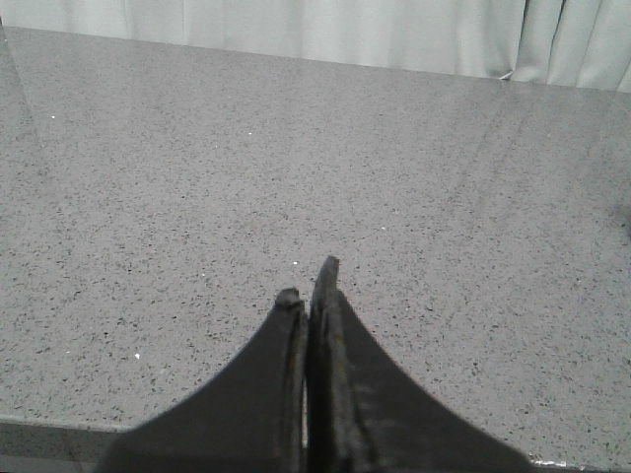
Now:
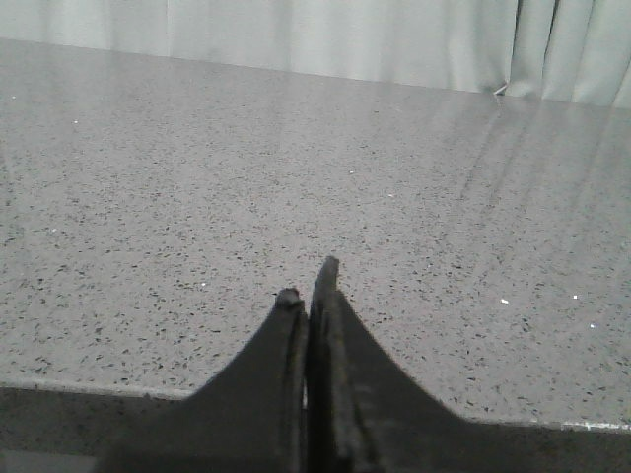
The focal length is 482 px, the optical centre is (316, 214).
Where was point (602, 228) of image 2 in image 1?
[565, 257]
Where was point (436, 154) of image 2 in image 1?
[431, 169]
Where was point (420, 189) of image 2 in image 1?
[411, 216]
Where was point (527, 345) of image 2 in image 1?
[474, 384]
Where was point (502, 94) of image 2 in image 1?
[508, 79]
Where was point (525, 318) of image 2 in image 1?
[476, 358]
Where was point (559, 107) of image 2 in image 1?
[562, 95]
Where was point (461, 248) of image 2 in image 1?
[437, 285]
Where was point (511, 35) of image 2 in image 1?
[519, 22]
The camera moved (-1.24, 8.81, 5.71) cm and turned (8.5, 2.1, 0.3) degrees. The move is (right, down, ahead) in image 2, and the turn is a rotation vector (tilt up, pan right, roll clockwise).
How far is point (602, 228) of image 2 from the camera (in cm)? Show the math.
Same point in image 1: (565, 257)
Lens distortion: small
With the camera's turn undone = (565, 257) rotated by (-8.5, -2.1, -0.3) degrees = (549, 328)
Disparity in y = 328 - 228 = 100 px
Pixels from centre = 328 - 214 = 114 px
Depth = (focal length * move down - pixels from centre * move ahead) / disparity = (482 * 8.81 - 114 * 5.71) / 100 = (4246.42 - 650.94) / 100 = 3595.48 / 100 = 36.0 cm
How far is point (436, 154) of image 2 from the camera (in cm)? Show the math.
Same point in image 1: (431, 169)
Lens distortion: small
With the camera's turn undone = (431, 169) rotated by (-8.5, -2.1, -0.3) degrees = (412, 240)
Disparity in y = 240 - 154 = 86 px
Pixels from centre = 240 - 214 = 26 px
Depth = (focal length * move down - pixels from centre * move ahead) / disparity = (482 * 8.81 - 26 * 5.71) / 86 = (4246.42 - 148.46) / 86 = 4097.96 / 86 = 47.7 cm
